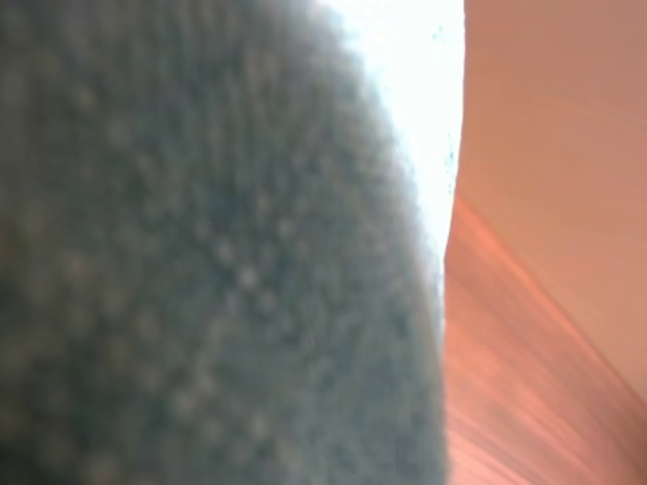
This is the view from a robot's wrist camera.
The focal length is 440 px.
**Say the depth of the point at column 484, row 333. Measure in centimetres. Just the number.**
47.2

**Say the depth of the point at column 580, row 190. Measure in centimetres. Just the number.**
41.5

**Say the depth of the point at column 468, row 422. Measure in centimetres. Just the number.**
42.3

**Say the depth of the point at column 492, row 321. Measure in centimetres. Just the number.**
48.7

**Say the depth of the point at column 638, row 295. Measure in centimetres. Just the number.**
50.8

**Say the depth of the point at column 460, row 259. Measure in centimetres. Just the number.**
47.1

**Distance of the point at column 596, row 421 from the lens (centimetres)? Just the number.**
60.2

